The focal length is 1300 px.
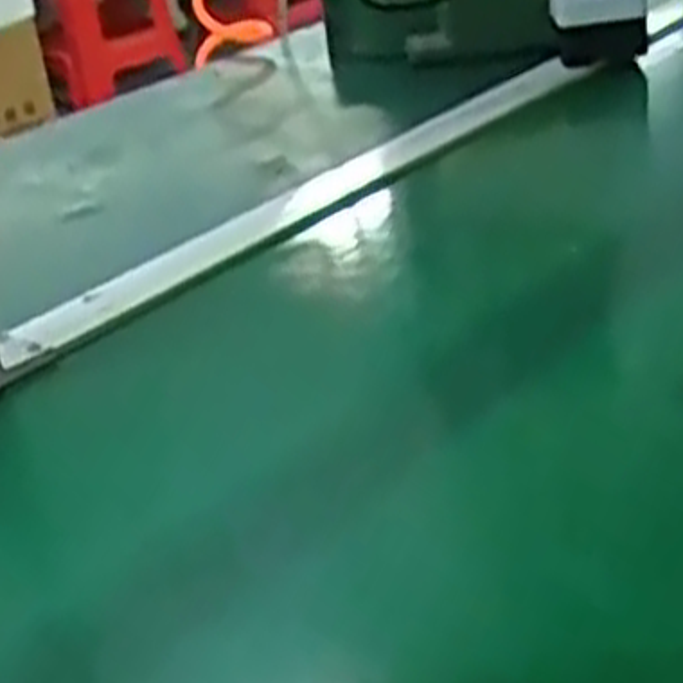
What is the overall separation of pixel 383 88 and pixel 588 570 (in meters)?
0.457

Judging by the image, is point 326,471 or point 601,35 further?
point 326,471

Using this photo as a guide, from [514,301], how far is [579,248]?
74mm

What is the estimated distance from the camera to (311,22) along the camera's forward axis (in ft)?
3.202

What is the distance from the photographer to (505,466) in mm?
1122

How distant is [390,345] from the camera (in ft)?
3.605

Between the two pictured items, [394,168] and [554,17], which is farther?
[394,168]

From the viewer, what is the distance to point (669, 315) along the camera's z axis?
100.2cm

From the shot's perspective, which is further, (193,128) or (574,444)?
(574,444)

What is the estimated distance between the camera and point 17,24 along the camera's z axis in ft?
7.236

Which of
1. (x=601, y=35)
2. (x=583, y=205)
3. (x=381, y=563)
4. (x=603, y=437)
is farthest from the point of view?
(x=381, y=563)

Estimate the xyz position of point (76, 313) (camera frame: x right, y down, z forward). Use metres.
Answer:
(-0.132, -0.013, 0.668)

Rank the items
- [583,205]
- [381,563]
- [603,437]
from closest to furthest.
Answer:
[583,205], [603,437], [381,563]

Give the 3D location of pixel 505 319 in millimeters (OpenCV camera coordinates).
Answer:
(134, -18, 1054)

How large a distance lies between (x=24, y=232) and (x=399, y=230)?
32.3cm

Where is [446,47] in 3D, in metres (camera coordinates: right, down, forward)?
(0.075, -0.205, 0.938)

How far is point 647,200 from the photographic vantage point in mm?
945

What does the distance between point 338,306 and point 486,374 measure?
13.5 centimetres

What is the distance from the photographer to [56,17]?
2.269m

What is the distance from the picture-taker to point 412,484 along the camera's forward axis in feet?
3.773

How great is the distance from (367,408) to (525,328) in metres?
0.167

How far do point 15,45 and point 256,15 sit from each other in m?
1.338

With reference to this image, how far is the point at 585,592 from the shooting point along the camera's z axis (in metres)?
1.141
